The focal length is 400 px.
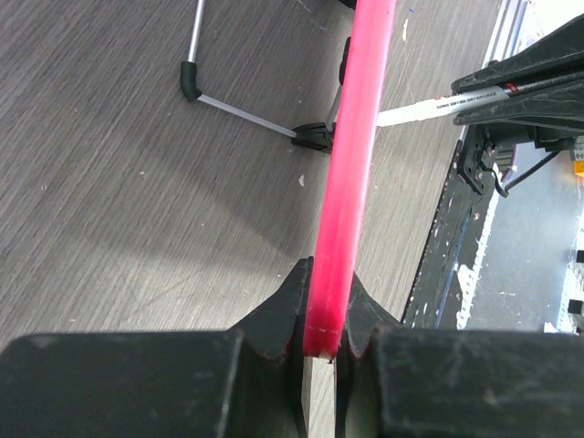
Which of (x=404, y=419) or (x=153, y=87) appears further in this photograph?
(x=153, y=87)

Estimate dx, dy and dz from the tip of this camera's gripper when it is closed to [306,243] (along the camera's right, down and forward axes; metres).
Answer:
(0.002, 0.002, 0.194)

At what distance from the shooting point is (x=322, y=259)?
75mm

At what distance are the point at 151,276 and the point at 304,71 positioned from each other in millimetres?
209

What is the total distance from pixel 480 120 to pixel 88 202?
0.226 metres

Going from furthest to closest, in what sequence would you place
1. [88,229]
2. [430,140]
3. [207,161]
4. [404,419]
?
1. [430,140]
2. [207,161]
3. [88,229]
4. [404,419]

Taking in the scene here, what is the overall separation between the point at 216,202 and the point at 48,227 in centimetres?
10.3

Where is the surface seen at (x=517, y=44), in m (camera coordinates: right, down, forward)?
(0.368, -0.286, 0.609)

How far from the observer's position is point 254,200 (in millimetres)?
312

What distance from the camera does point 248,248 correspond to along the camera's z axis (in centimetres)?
30.9

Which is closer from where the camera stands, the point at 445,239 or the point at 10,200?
the point at 10,200

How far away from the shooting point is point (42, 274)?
0.755ft

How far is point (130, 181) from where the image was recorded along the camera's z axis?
0.258 meters

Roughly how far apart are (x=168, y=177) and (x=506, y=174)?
1.686ft

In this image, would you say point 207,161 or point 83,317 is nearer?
point 83,317

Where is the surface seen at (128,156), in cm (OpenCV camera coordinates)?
(-10.2, -3.9, 25.7)

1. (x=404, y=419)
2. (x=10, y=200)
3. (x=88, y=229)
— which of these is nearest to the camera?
(x=404, y=419)

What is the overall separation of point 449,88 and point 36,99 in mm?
440

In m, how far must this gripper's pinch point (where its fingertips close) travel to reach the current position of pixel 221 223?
0.160

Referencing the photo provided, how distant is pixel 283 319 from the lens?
3.45 inches

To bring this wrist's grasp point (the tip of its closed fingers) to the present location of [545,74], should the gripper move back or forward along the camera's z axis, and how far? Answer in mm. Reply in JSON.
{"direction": "forward", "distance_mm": 27}

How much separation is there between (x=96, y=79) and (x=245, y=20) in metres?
0.124

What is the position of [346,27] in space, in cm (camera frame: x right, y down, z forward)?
(5.3, -18.3, 37.4)

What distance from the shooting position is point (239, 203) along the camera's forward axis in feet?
1.000

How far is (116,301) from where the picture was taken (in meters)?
0.253

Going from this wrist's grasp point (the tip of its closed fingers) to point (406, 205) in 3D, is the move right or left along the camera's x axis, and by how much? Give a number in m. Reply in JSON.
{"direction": "right", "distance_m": 0.117}

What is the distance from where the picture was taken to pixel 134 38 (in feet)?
0.852
